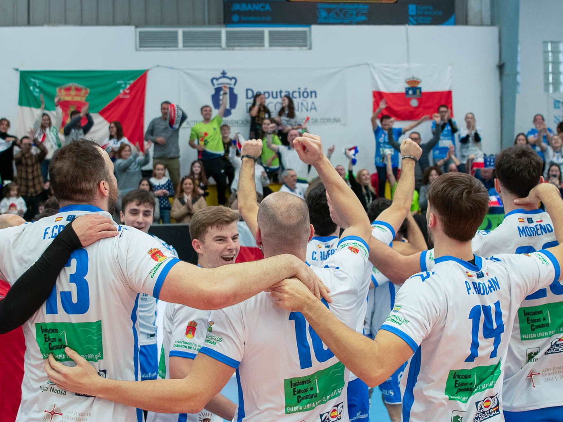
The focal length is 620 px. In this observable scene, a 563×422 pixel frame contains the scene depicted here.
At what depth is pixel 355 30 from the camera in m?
15.2

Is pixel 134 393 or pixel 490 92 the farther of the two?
pixel 490 92

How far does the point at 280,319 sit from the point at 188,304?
0.36 metres

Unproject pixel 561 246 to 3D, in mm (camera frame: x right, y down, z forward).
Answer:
(1303, 163, 2811)

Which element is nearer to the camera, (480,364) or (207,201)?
(480,364)

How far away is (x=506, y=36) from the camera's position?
50.1 feet

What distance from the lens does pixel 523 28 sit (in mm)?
16171

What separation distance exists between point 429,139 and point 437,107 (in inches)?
42.8

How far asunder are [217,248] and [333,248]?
0.95 metres

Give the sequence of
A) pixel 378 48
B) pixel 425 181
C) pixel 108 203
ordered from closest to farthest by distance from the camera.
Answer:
1. pixel 108 203
2. pixel 425 181
3. pixel 378 48

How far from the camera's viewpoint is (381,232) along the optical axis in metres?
3.29

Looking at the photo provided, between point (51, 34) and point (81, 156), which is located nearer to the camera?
point (81, 156)

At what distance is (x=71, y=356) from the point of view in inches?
95.1

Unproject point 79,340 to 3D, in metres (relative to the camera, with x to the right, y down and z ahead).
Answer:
(-0.80, 0.51, 2.47)

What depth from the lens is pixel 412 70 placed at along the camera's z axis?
15161 mm

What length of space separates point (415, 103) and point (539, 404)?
12.9m

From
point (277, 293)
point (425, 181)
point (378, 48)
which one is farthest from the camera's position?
point (378, 48)

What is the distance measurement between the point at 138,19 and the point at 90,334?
14.1 meters

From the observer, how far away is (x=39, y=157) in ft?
42.2

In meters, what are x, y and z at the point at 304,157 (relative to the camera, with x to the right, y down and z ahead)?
(0.11, -0.26, 3.00)

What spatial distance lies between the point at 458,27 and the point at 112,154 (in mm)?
9069

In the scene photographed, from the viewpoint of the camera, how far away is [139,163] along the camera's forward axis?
1298cm

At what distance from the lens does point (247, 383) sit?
2.39 metres
